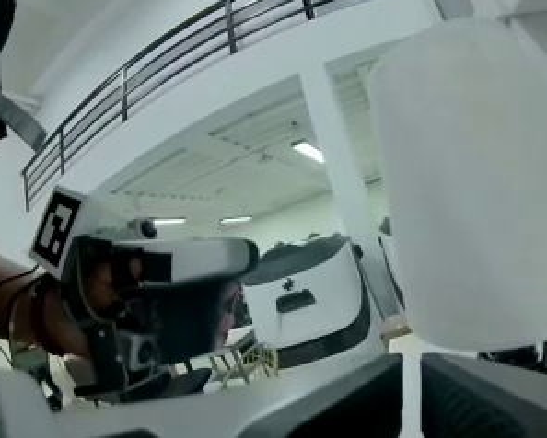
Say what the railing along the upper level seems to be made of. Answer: It seems to be made of dark painted metal bars.
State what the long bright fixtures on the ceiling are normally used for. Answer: Lighting the room
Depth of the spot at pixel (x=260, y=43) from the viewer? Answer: 7.8ft
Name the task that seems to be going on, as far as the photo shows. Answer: Handling objects with hand-held grippers
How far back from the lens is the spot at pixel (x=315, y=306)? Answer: 3.8ft
